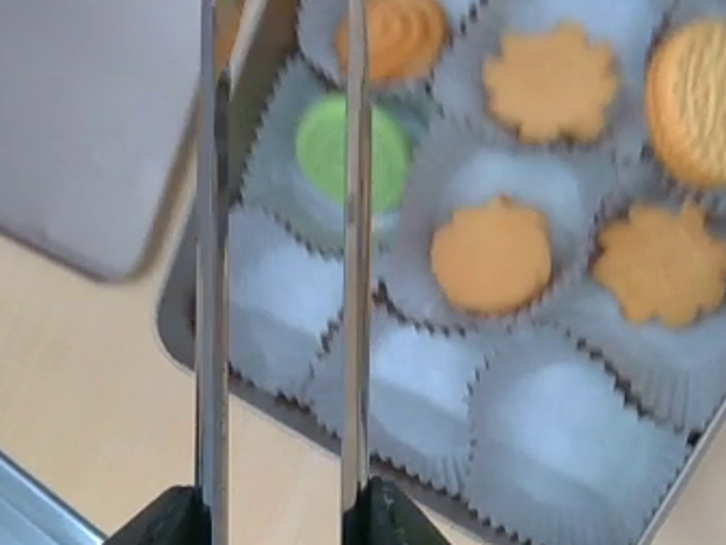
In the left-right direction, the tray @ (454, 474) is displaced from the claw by 2.2 in to the right.
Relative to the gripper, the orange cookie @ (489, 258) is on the right.
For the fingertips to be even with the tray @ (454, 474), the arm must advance 3.6 in.
